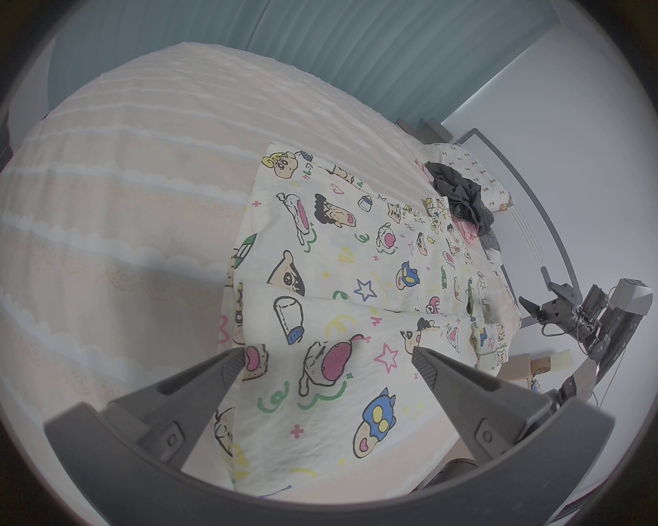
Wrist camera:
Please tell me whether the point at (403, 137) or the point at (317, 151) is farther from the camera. The point at (403, 137)
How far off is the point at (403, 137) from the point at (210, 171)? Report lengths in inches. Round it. 43 inches
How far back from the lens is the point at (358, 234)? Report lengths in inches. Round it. 9 inches
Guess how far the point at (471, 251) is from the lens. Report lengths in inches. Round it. 21 inches
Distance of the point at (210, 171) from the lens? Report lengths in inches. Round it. 6 inches
